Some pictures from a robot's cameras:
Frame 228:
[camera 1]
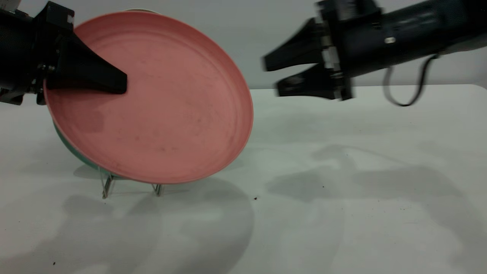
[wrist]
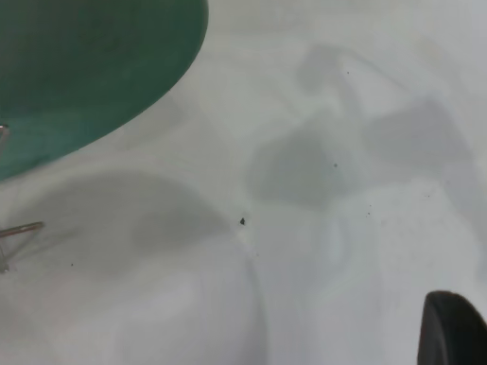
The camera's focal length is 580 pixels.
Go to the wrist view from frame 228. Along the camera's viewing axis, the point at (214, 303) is 35.4 cm out.
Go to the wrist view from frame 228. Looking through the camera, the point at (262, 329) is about 37.0 cm away.
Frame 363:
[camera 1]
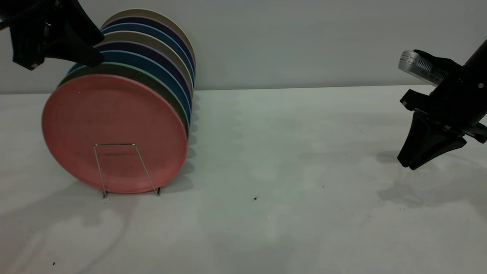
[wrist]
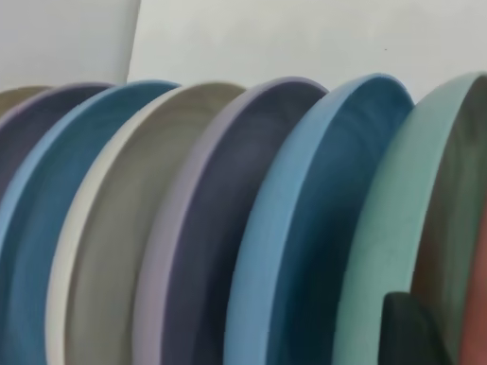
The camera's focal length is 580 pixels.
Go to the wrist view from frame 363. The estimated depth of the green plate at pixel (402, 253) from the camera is 15.9 cm.
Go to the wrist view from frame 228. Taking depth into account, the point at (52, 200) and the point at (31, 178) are 1.5 cm apart.
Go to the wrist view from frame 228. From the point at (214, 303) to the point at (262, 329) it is 4.0 cm.
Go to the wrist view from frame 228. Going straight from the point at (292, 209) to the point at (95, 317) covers 16.3 cm.
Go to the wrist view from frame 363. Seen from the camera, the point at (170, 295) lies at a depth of 19.1 cm.
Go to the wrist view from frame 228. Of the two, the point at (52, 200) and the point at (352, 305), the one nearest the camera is the point at (52, 200).
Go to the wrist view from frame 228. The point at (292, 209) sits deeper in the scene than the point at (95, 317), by 10.4 cm.
